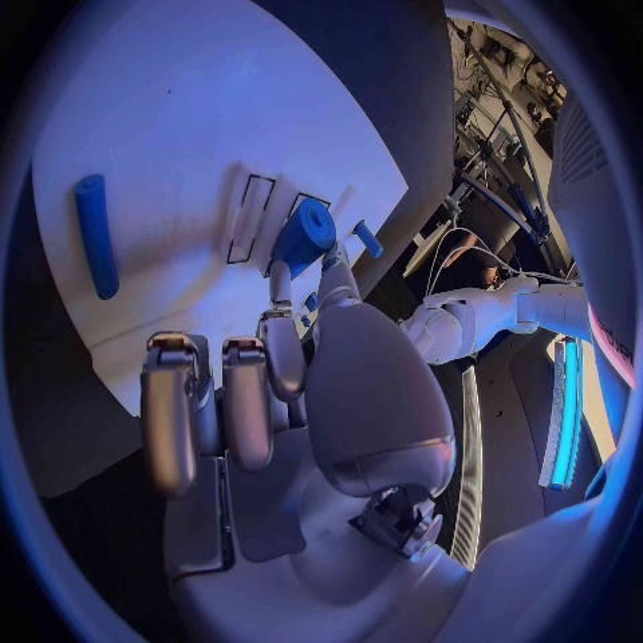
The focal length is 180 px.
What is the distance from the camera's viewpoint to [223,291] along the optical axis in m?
0.15

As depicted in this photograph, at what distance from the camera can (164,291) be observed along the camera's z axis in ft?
0.32

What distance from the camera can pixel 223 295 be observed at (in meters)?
0.15

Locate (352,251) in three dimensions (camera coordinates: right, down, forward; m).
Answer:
(0.059, -0.090, 0.278)

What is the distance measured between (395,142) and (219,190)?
187 mm

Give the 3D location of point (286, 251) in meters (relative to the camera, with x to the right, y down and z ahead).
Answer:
(-0.021, -0.039, 0.120)

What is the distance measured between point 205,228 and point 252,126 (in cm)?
5.7

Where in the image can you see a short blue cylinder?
[307, 231]

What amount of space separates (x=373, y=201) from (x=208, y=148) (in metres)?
0.20

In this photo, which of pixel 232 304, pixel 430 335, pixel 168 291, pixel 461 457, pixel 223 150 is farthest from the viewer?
pixel 461 457

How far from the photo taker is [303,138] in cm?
9.3

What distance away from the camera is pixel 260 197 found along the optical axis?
3.74 inches

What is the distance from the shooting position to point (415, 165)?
21.3 cm

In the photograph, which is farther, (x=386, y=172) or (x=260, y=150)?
(x=386, y=172)

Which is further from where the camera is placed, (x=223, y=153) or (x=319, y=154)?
(x=319, y=154)

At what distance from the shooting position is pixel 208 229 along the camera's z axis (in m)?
0.10

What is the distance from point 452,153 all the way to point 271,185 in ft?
1.38

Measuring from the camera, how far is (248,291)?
0.578ft

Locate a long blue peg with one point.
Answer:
(95, 233)
